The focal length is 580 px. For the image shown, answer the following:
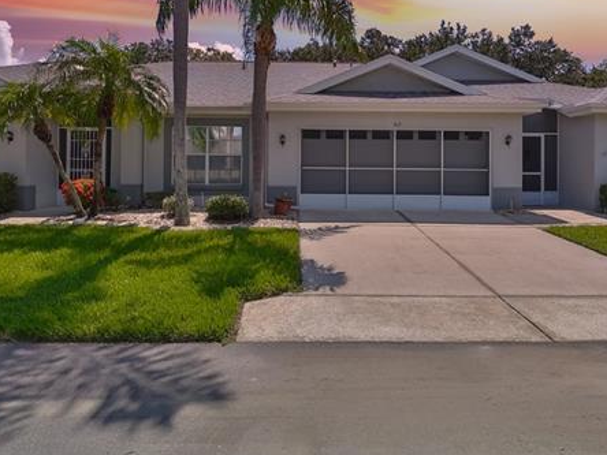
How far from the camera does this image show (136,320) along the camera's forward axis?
606cm

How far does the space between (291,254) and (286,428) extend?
5601 mm

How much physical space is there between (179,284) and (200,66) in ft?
47.3

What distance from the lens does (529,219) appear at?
14.7 meters

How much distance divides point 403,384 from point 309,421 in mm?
1013

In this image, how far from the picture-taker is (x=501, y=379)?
16.1 feet

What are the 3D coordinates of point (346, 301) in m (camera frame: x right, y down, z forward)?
(0.52, 0.87, 7.24)

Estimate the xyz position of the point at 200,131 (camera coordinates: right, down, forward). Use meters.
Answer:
(-2.96, -2.79, 16.27)

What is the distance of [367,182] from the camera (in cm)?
1677

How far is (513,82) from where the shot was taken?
70.6ft

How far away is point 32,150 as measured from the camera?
1495cm

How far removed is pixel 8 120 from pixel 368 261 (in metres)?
8.29

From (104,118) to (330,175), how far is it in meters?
6.64

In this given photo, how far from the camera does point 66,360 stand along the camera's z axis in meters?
5.18

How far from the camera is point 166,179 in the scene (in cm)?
1648

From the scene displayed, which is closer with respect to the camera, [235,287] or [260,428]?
[260,428]

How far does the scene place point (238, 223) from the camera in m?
13.2

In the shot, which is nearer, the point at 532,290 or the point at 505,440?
the point at 505,440

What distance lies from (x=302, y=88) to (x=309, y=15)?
13.6 ft

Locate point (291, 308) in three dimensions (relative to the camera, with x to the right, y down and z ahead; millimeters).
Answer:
(-143, 906, 6904)

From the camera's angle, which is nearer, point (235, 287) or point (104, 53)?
point (235, 287)

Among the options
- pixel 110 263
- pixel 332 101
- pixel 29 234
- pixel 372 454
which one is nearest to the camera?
pixel 372 454

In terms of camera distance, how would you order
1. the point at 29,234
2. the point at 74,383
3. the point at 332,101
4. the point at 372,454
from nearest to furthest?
1. the point at 372,454
2. the point at 74,383
3. the point at 29,234
4. the point at 332,101
